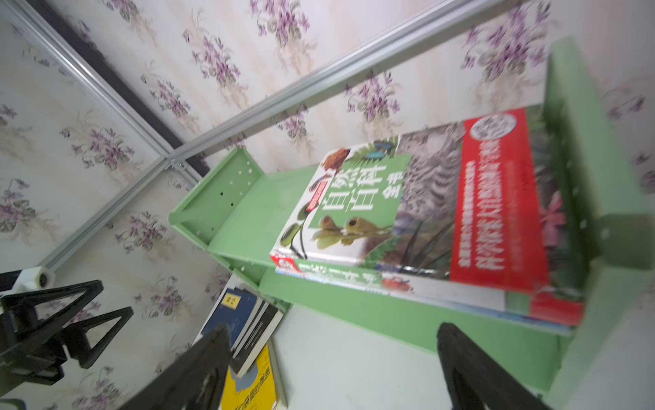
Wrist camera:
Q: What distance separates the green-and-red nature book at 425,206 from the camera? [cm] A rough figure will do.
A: The green-and-red nature book at 425,206 is at a depth of 19 cm.
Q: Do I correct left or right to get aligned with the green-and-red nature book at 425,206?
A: The lateral correction needed for the green-and-red nature book at 425,206 is to the right.
